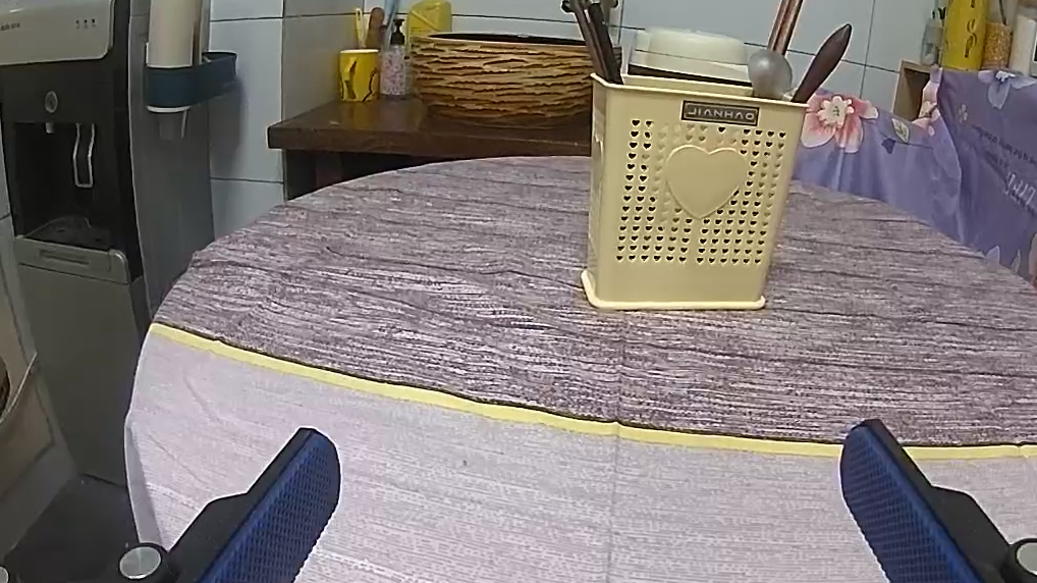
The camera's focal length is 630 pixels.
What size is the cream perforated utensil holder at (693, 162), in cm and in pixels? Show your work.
True size ≈ 13.7 cm
Edge pixels: (590, 190), (784, 202)
Size in the image = sqrt((784 - 590)^2 + (202 - 190)^2) = 194 px
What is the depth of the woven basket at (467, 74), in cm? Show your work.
True size ≈ 14.5 cm
Edge pixels: (500, 124), (504, 35)
Size in the image = sqrt((504 - 500)^2 + (124 - 35)^2) = 89 px
Depth = focal length * true size / size in the image = 630 * 14.5 / 89 = 102.6 cm
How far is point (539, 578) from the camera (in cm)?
21.6
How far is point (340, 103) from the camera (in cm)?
115.9
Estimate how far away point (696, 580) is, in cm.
22.0
